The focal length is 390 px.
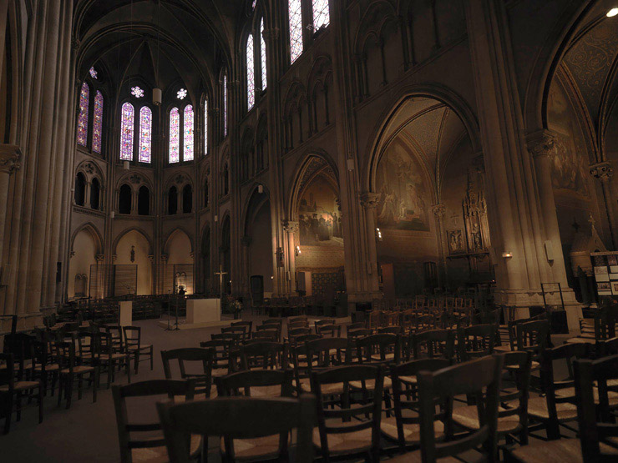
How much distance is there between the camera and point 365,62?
634 inches

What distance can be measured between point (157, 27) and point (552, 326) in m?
31.0

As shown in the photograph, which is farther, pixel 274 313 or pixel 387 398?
pixel 274 313

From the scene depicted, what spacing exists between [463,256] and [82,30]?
27.3 metres

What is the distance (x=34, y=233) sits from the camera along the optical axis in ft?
32.0

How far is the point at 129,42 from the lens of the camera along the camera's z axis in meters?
30.1

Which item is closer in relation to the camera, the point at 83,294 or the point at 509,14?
the point at 509,14

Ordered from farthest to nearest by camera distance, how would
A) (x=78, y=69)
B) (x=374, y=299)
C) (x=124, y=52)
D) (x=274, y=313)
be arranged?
1. (x=124, y=52)
2. (x=78, y=69)
3. (x=274, y=313)
4. (x=374, y=299)

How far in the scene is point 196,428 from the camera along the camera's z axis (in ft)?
4.13

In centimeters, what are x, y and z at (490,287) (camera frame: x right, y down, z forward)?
(850, 262, 1808)

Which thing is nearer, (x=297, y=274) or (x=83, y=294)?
(x=297, y=274)

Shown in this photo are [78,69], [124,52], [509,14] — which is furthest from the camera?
[124,52]

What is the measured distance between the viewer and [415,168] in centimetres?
2192

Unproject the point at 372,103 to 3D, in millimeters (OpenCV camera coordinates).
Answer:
(2563, -5127, 15500)

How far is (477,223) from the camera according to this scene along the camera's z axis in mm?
20578

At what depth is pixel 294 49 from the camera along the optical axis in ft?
69.5

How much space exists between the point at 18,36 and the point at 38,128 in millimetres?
2408

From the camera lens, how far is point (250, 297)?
976 inches

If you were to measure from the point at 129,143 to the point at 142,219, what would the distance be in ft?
21.7

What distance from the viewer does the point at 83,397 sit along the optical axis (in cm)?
539

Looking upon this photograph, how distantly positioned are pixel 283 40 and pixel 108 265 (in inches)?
789

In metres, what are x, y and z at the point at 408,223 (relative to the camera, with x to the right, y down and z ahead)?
(5.54, -0.42, 21.44)

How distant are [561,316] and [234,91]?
2380 centimetres
